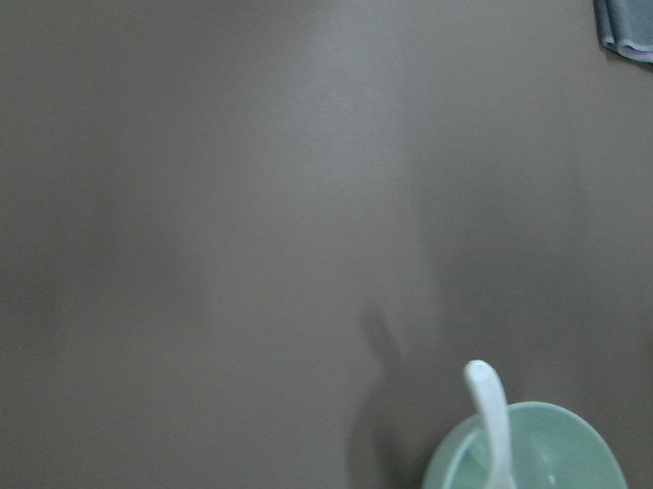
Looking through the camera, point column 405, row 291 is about 0.314m away.
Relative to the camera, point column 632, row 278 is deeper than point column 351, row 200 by 0.070m.
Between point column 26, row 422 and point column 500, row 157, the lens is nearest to point column 26, row 422.
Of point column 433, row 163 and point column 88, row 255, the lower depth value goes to point column 88, row 255.
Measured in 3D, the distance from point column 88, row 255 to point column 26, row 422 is 0.087m.
